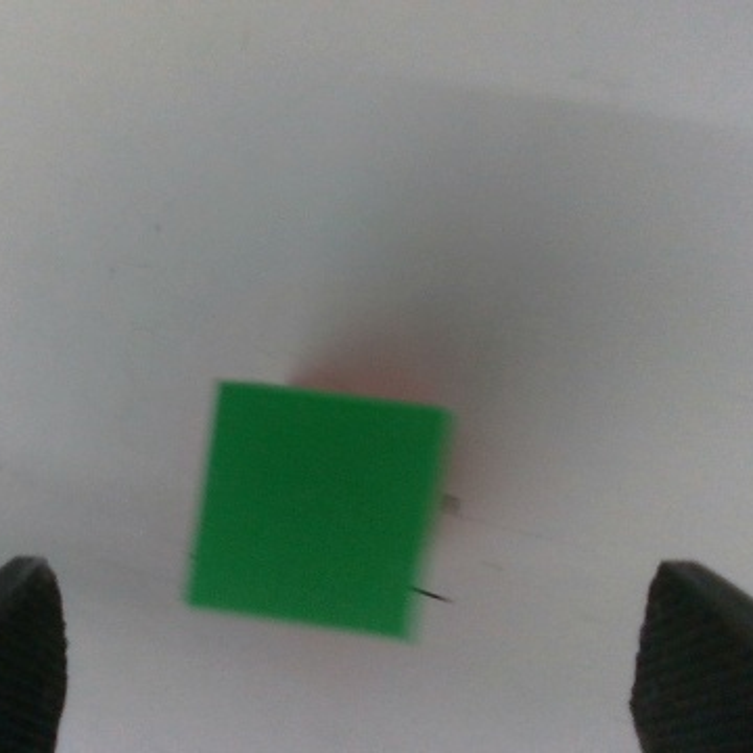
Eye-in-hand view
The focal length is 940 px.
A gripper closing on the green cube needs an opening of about 5.1 cm.
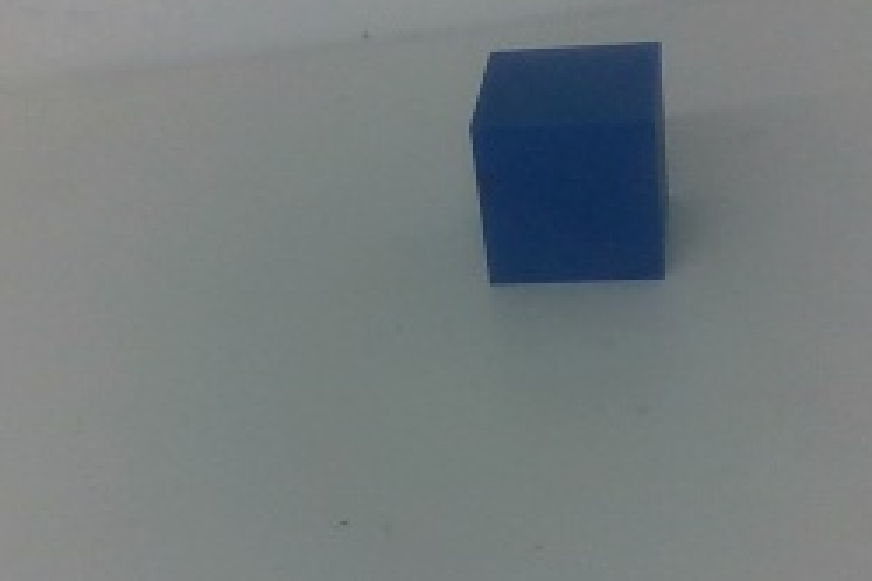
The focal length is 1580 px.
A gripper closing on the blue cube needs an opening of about 4.9 cm.
